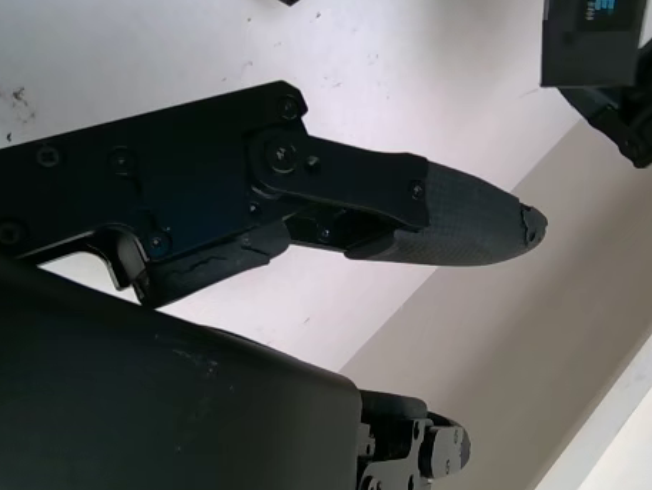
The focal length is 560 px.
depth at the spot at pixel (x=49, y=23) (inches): 7.8
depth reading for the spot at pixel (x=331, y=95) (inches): 13.9
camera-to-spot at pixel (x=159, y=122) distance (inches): 3.2
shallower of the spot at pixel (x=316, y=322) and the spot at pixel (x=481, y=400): spot at pixel (x=316, y=322)
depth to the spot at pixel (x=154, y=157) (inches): 3.2
